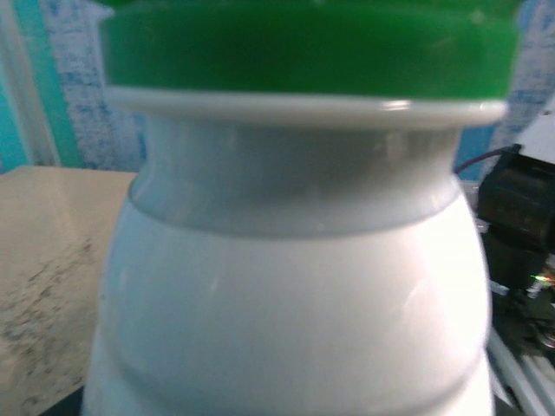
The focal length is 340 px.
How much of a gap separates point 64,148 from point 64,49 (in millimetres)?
198

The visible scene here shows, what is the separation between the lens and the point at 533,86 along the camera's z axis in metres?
0.54

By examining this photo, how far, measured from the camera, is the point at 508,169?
0.32 metres

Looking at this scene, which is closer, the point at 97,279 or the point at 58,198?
the point at 97,279

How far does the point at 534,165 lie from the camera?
0.31m

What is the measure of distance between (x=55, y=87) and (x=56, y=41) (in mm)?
85

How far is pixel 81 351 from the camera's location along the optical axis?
29.2 centimetres

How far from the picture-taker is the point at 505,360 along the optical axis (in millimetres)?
299

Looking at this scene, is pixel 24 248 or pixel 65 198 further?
pixel 65 198

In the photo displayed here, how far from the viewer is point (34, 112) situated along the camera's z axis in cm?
65.2

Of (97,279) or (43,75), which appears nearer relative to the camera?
(97,279)

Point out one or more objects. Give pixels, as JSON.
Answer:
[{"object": "white bottle", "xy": [295, 286]}]

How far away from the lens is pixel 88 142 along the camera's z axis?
27.27 inches

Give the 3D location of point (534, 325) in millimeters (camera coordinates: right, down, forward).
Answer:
(249, 114, 326)

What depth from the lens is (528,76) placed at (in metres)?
0.53

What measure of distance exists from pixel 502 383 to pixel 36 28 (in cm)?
84.5

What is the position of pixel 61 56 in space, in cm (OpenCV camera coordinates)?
(-40.3, -28.0, 61.8)

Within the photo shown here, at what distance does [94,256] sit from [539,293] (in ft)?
1.66
